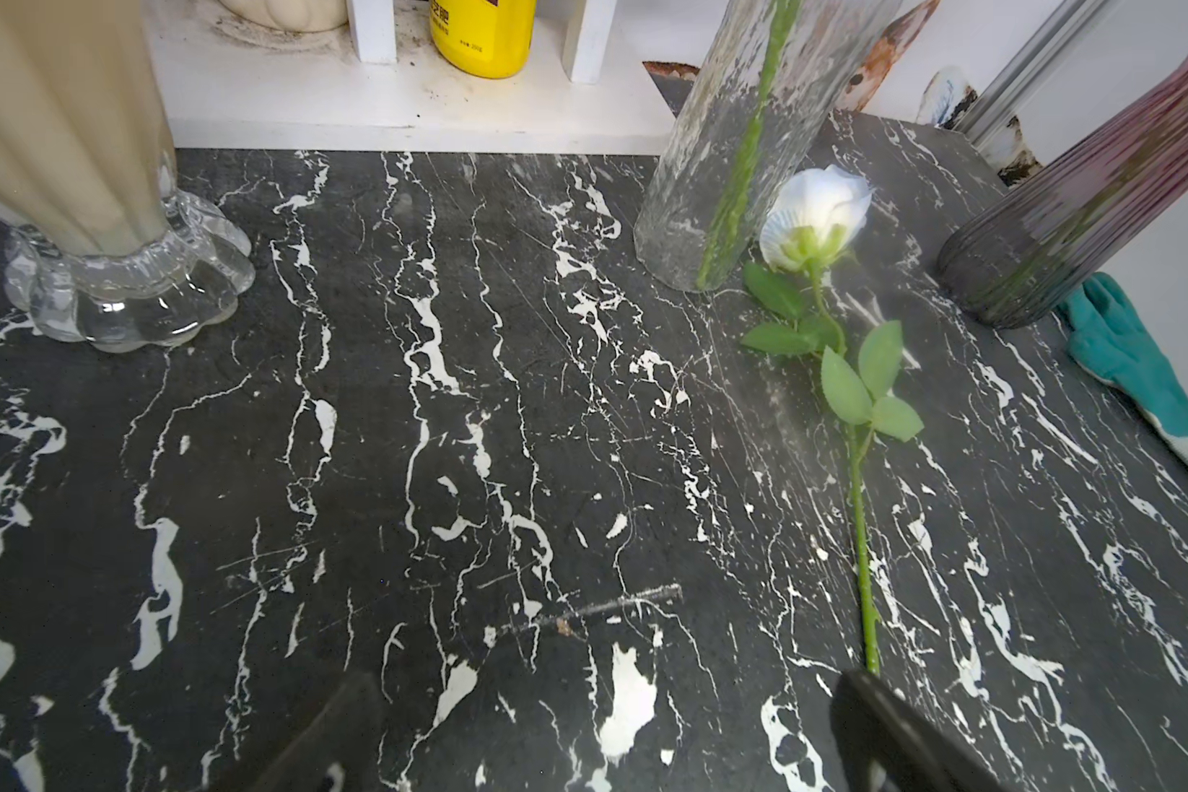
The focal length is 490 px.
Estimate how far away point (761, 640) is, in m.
0.244
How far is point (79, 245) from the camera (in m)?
0.192
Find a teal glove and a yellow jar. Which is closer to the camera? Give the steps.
Teal glove: pixel (1111, 347), depth ≈ 44.5 cm
Yellow jar: pixel (481, 31), depth ≈ 33.5 cm
Compare the depths: 33.5 < 44.5
Answer: yellow jar
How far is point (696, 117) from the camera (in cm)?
27.5
